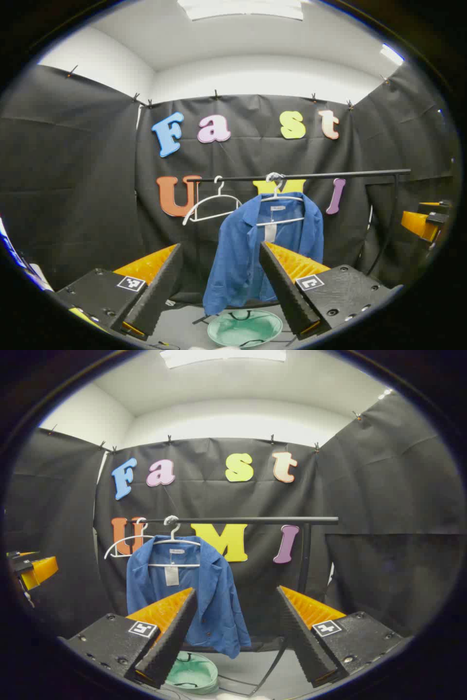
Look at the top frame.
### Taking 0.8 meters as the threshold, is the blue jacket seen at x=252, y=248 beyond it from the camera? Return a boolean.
False

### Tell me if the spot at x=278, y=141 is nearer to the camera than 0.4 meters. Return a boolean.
False

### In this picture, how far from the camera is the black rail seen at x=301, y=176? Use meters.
0.431 meters

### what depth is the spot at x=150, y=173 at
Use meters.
0.902 meters

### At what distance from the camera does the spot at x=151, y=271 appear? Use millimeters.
83 millimeters

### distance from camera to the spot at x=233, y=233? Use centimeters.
44.8 centimeters

